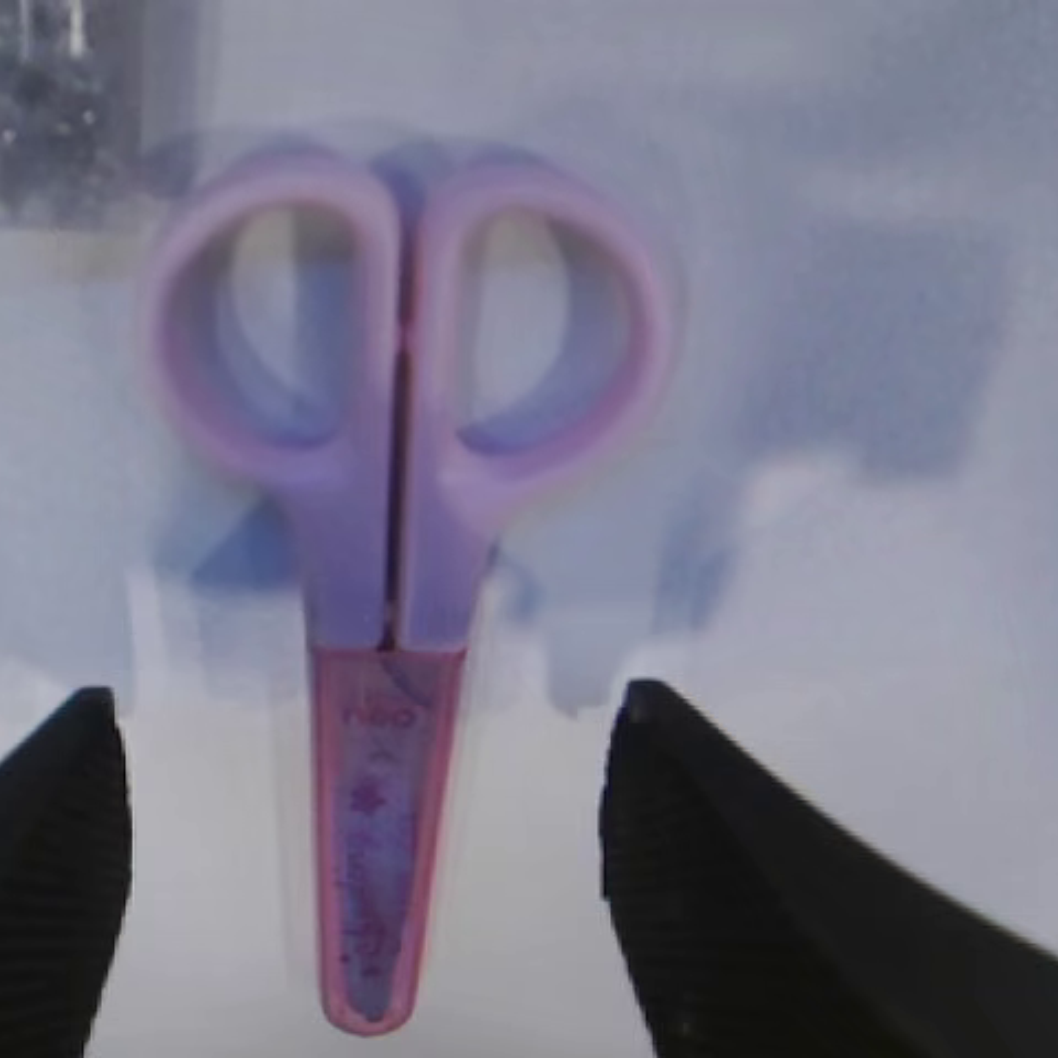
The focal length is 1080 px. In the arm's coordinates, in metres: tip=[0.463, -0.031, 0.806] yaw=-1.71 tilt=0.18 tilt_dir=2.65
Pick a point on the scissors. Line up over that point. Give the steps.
Scissors: pixel (397, 505)
Spot straight below the gripper: (362, 672)
Gap right in the image ~ 0.003 m
Gap up in the image ~ 0.021 m
Image right, in the arm's axes = (cos(yaw), sin(yaw)) = (cos(-1.71), sin(-1.71)) = (-0.139, -0.990)
Image up, in the arm's axes = (-sin(yaw), cos(yaw)) = (0.990, -0.139)
Move = gap right * image right + gap up * image up = 0.003 * (-0.139, -0.990) + 0.021 * (0.990, -0.139) = (0.020, -0.006) m
Target = tip + move = (0.463, -0.031) + (0.020, -0.006) = (0.483, -0.037) m
Distance to move = sqrt(0.020**2 + (-0.006)**2) = 0.021 m
Lined up already (within 0.02 m)? 0.021 >= 0.02, so no
